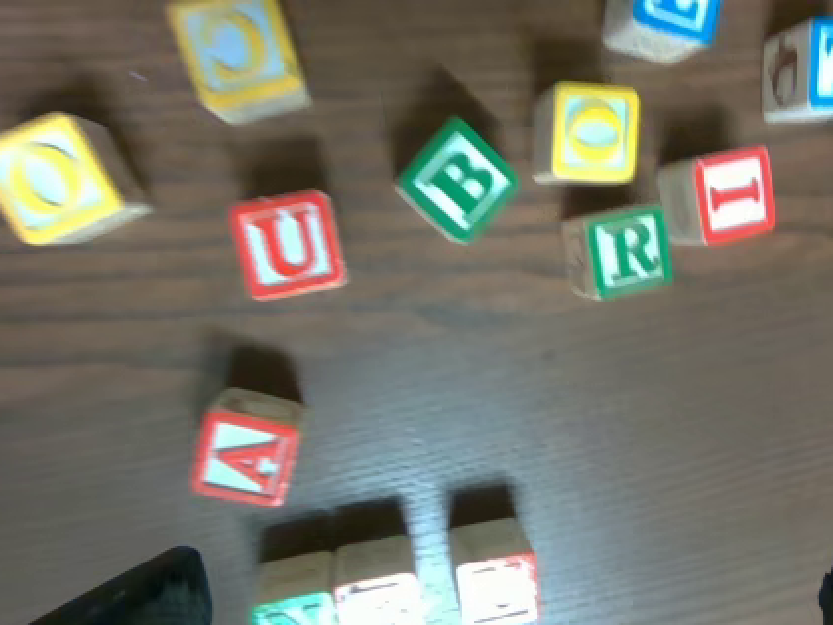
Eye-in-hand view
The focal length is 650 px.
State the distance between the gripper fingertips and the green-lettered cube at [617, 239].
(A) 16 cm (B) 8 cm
(A) 16 cm

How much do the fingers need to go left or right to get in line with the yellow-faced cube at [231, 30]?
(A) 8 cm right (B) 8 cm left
(B) 8 cm left

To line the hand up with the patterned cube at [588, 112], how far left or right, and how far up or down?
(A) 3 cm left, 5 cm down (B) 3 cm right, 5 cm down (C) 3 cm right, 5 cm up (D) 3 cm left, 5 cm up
(C) 3 cm right, 5 cm up

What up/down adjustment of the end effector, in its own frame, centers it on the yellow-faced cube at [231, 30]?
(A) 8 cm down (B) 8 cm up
(B) 8 cm up

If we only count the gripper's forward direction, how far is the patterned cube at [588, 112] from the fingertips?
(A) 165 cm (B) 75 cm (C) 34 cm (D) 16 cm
(D) 16 cm

